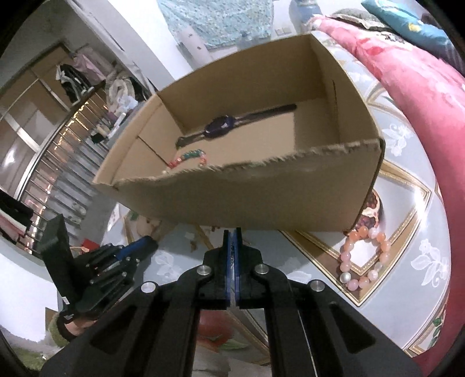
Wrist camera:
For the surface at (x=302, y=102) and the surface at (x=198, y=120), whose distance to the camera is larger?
the surface at (x=198, y=120)
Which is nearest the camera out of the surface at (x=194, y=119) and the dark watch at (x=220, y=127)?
the dark watch at (x=220, y=127)
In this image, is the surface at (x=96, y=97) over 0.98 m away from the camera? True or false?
true
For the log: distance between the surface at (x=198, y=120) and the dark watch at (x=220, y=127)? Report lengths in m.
0.083 m
